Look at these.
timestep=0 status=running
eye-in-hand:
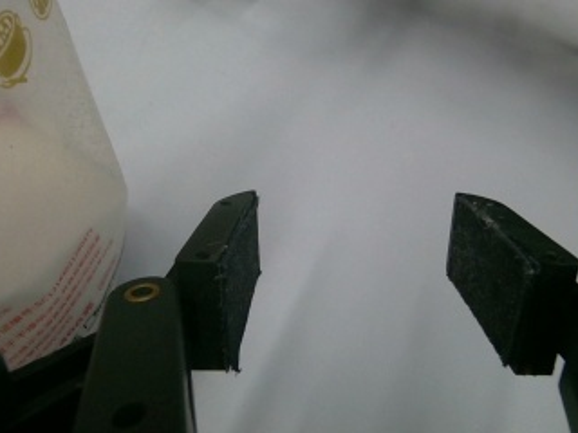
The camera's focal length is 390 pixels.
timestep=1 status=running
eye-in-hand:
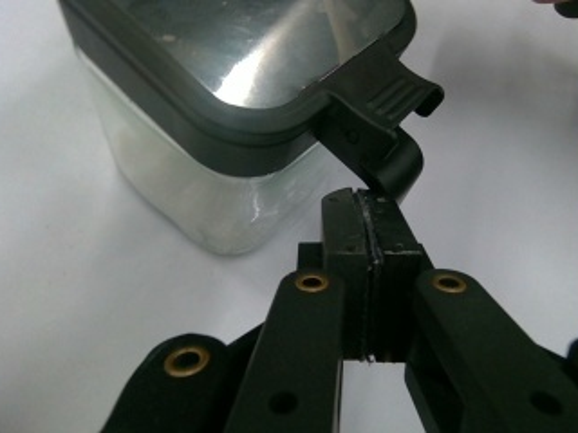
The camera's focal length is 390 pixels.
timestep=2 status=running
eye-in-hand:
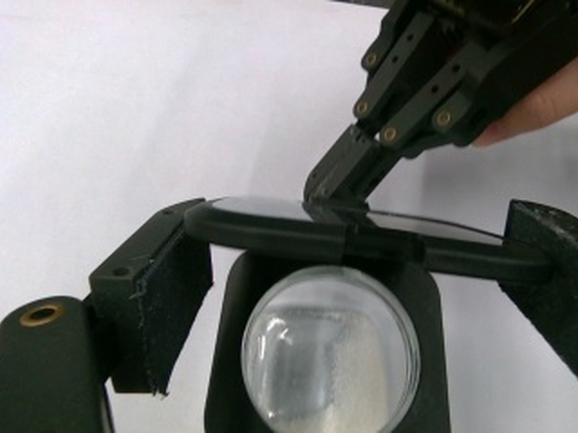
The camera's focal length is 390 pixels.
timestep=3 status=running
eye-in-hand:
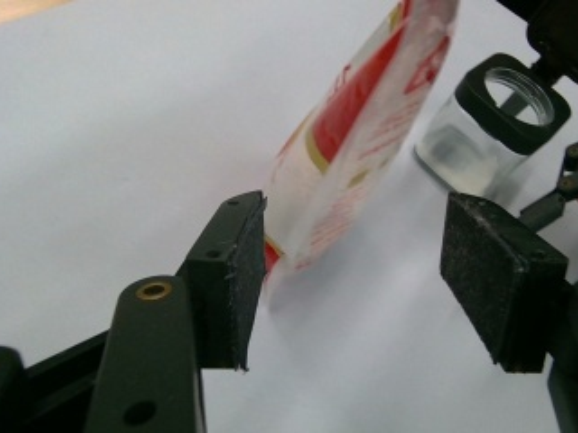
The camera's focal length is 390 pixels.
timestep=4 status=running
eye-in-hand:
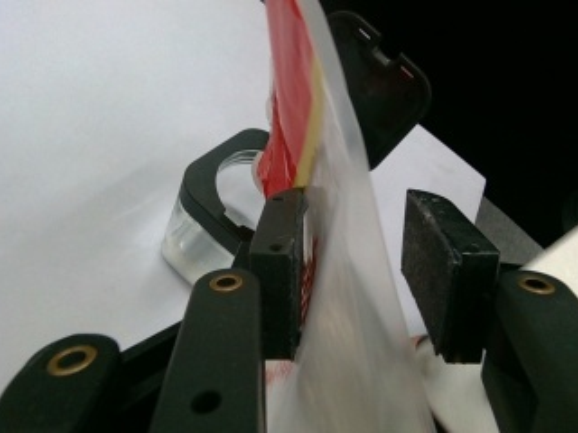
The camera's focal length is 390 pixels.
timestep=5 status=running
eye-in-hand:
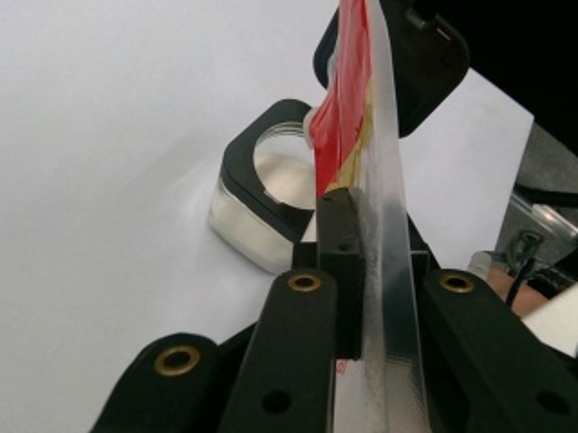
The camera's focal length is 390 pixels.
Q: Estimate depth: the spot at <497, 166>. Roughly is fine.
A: 39 cm.
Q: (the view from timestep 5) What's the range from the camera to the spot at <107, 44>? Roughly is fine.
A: 31 cm.
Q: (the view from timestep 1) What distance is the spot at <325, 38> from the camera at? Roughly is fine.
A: 10 cm.
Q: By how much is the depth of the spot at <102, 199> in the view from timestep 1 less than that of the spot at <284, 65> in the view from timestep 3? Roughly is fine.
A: 19 cm.
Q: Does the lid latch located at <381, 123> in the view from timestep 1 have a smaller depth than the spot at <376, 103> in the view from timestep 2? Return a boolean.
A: True
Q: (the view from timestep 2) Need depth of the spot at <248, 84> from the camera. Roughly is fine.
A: 28 cm.
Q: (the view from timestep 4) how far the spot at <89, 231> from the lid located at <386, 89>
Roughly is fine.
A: 20 cm.
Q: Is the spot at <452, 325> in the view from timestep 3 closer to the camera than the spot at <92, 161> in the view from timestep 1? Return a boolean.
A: False
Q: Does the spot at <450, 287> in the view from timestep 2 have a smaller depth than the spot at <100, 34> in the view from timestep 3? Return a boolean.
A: True
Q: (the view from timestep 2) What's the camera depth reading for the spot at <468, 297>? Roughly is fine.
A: 21 cm.
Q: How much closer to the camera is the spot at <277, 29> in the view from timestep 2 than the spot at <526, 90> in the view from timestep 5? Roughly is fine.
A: 84 cm.
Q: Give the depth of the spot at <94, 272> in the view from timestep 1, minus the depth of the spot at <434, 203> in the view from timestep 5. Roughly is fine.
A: -20 cm.
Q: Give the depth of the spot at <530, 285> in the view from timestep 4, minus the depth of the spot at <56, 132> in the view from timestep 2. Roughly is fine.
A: -19 cm.
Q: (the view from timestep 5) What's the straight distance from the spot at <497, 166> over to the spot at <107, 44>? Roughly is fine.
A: 37 cm.
